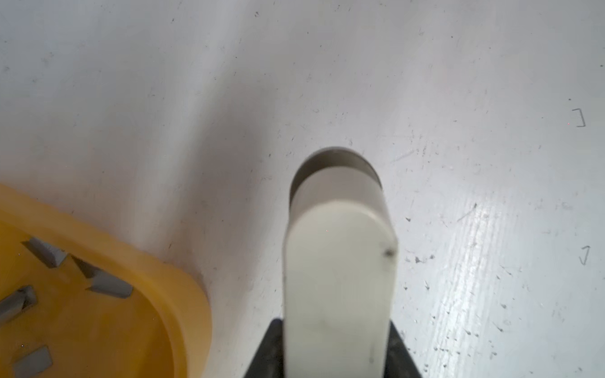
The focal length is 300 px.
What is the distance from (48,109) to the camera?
0.235m

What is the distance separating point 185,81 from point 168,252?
11.4 cm

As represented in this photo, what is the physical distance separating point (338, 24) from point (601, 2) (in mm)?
203

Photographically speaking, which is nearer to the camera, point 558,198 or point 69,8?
point 558,198

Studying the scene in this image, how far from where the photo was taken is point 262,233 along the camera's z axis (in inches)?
8.40

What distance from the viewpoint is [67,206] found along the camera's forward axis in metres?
0.227

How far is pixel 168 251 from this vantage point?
21.9 cm

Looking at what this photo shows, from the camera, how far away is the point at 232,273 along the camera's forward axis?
0.700 ft

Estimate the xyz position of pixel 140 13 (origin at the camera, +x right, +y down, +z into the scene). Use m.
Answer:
(-0.123, -0.127, 0.234)

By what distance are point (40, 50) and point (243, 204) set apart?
19.0cm

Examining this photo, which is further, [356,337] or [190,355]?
[190,355]

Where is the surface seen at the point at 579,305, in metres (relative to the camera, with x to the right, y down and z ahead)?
(0.182, 0.071, 0.190)

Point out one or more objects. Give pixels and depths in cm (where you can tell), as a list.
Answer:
- off-white mini stapler [337, 292]: 6.1 cm
- staples [105, 286]: 21.6 cm
- tray [189, 313]
- white tabletop [461, 59]: 20.8 cm

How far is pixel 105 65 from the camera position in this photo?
0.233 m

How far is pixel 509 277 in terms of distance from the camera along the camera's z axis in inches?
7.69

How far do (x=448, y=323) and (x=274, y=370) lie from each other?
6.35 inches

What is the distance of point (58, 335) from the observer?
21.8cm

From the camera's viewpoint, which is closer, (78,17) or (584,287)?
(584,287)
